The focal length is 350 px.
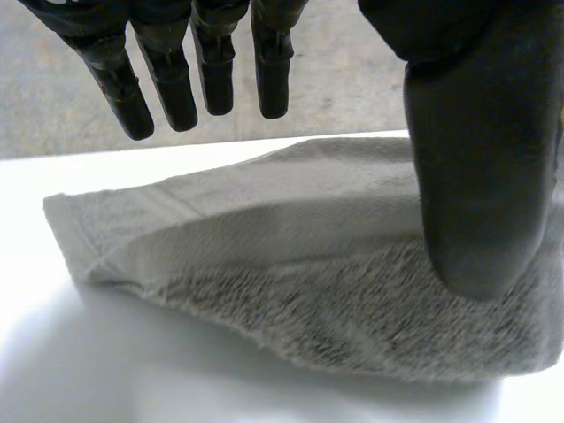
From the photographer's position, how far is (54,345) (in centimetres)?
22.9

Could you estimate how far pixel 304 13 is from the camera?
68.8 cm

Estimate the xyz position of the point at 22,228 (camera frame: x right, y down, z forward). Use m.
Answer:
(-0.265, 0.018, 0.353)

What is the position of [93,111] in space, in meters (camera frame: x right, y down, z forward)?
(-0.312, -0.166, 0.572)

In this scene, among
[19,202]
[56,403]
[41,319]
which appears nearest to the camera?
[56,403]

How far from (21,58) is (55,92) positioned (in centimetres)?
5.7

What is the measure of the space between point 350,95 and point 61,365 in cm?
75.1

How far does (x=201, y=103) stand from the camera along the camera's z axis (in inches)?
25.58

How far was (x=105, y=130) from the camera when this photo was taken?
0.591 metres

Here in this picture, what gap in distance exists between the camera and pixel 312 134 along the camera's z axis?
0.789m

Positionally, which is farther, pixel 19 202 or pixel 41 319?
pixel 19 202

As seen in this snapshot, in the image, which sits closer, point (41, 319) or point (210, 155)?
point (41, 319)

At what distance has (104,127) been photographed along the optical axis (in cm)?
58.9

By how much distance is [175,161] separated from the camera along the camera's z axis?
0.561m

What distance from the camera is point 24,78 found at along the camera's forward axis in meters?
0.518

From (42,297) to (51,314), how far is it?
25 mm

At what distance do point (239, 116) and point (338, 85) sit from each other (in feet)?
0.809

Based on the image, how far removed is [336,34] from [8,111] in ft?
2.004

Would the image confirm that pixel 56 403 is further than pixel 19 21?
No

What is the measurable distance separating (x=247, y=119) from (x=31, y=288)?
511 millimetres

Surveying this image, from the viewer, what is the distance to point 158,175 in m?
0.497

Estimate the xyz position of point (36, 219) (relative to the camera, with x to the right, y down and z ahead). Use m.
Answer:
(-0.262, 0.009, 0.368)

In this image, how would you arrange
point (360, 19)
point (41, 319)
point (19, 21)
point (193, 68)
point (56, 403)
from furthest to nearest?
point (360, 19)
point (193, 68)
point (19, 21)
point (41, 319)
point (56, 403)
